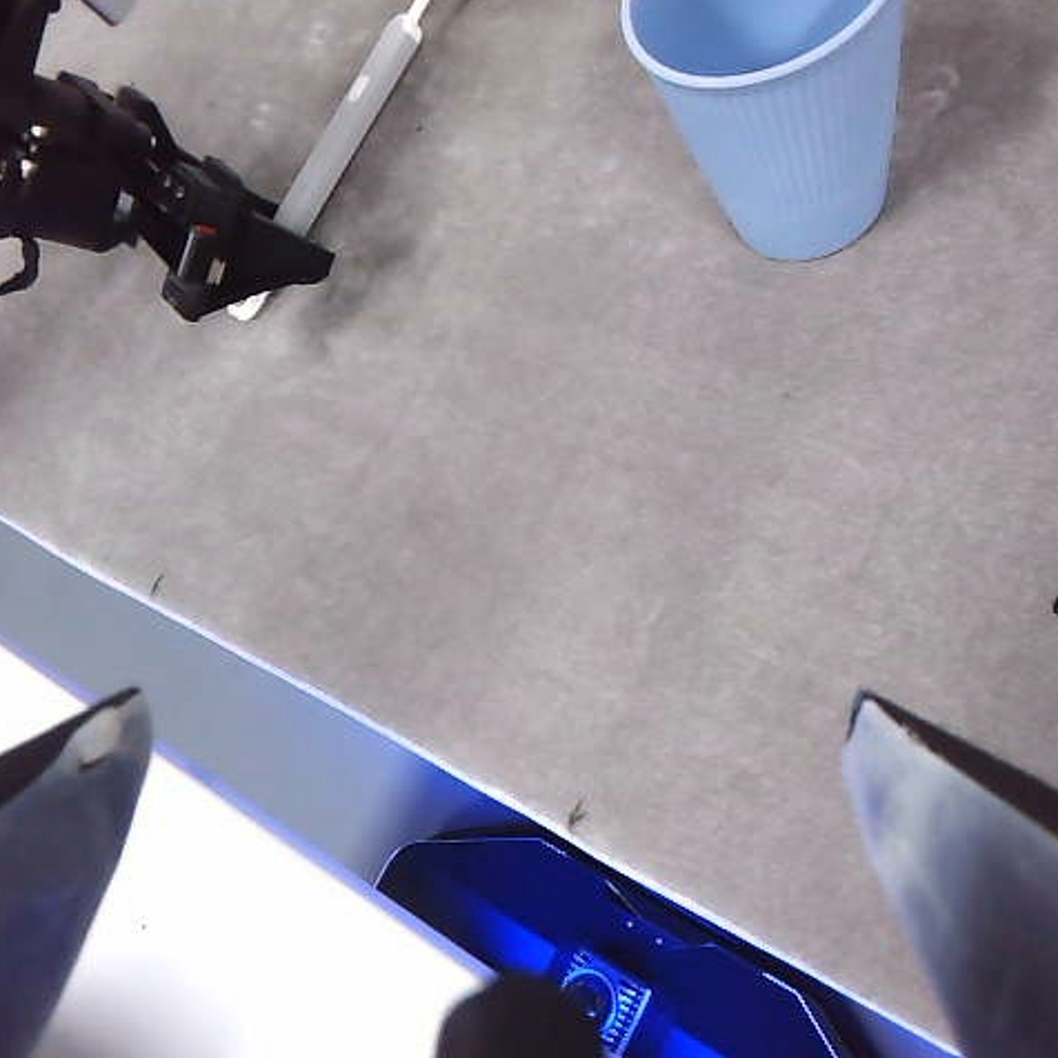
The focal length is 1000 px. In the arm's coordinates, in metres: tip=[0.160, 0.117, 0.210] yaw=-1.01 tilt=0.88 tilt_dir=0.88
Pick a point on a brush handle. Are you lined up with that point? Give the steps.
Brush handle: pixel (350, 130)
Where the gripper would land, going straight down: (737, 885)
Offset right in the image ≈ -0.148 m
Offset up in the image ≈ 0.348 m
Image right, in the arm's axes = (cos(yaw), sin(yaw)) = (cos(-1.01), sin(-1.01)) = (0.532, -0.847)
Image up, in the arm's axes = (-sin(yaw), cos(yaw)) = (0.847, 0.532)
Move = offset right * image right + offset up * image up = -0.148 * (0.532, -0.847) + 0.348 * (0.847, 0.532) = (0.216, 0.310) m
Target = tip + move = (0.160, 0.117) + (0.216, 0.310) = (0.376, 0.427) m
Distance to move = sqrt(0.216^2 + 0.310^2) = 0.378 m
Lined up (within 0.02 m)? 0.378 >= 0.02, so no
